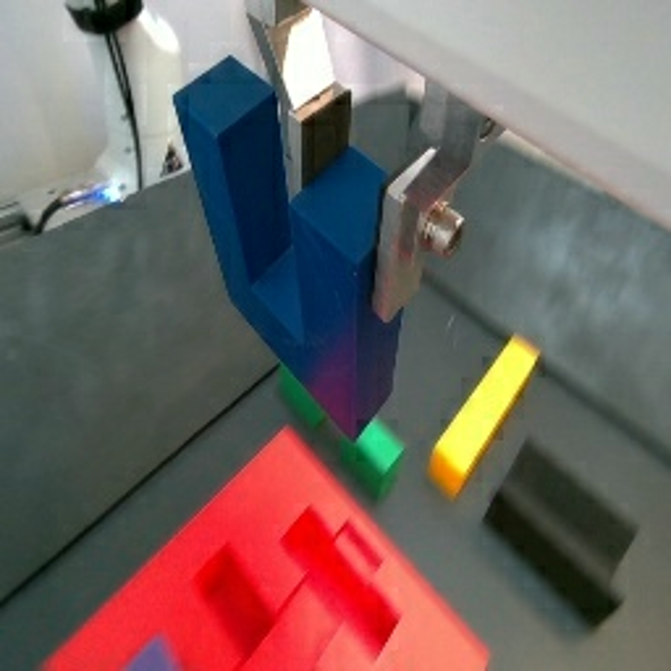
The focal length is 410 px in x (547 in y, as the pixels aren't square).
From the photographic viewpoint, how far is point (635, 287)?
1.777ft

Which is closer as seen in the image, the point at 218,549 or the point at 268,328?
the point at 268,328

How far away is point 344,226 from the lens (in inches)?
5.15

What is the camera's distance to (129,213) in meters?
0.426

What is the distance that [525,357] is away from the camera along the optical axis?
1.757 feet

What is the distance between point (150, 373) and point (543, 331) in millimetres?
520

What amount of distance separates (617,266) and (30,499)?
71.1 centimetres

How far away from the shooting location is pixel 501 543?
0.425 meters

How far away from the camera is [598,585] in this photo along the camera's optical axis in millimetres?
361

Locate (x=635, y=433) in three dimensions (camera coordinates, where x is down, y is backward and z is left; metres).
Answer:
(0.092, -0.524, -0.398)

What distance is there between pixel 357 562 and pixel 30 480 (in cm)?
29.6

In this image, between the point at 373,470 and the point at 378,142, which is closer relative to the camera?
the point at 373,470

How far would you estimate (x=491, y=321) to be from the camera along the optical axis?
0.618m

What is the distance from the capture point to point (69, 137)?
0.767m

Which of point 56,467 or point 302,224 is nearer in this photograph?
point 302,224

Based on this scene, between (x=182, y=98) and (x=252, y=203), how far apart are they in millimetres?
42

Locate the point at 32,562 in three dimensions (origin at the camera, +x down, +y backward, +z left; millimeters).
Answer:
(149, -362, 262)

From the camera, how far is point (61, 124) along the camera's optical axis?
0.751 m

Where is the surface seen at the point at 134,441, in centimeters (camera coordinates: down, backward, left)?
(8.0, -42.0, 19.8)

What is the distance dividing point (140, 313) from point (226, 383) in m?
0.113

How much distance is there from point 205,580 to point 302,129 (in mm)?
308

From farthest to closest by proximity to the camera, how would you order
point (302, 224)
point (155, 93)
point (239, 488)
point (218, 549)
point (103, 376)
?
point (155, 93) > point (103, 376) > point (239, 488) > point (218, 549) > point (302, 224)

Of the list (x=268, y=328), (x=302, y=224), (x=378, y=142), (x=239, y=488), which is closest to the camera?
(x=302, y=224)
